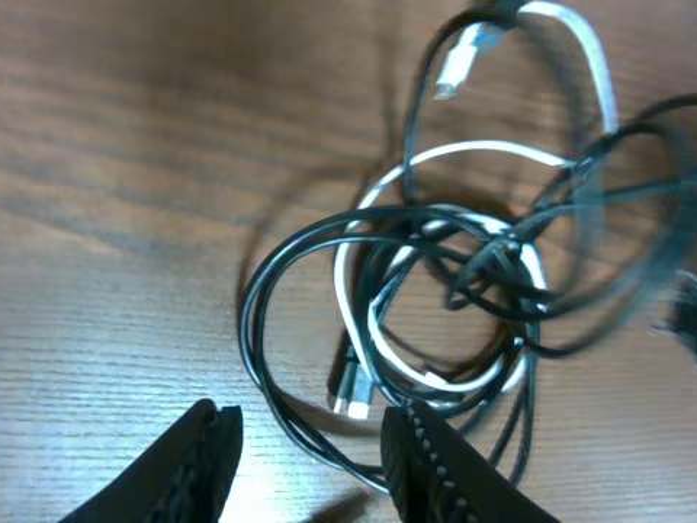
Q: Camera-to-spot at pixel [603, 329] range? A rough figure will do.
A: 11 inches.
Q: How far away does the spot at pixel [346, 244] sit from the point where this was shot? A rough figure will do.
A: 8 inches.
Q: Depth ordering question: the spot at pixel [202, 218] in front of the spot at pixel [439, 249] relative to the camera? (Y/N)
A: Y.
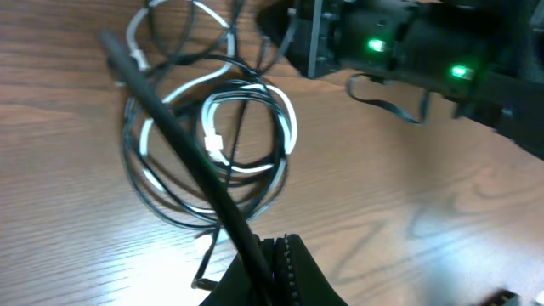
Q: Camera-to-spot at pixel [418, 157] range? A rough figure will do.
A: 16 inches.
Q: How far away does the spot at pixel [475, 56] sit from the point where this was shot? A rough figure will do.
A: 6 inches.
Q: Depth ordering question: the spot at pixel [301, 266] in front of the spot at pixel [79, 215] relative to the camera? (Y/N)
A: Y.
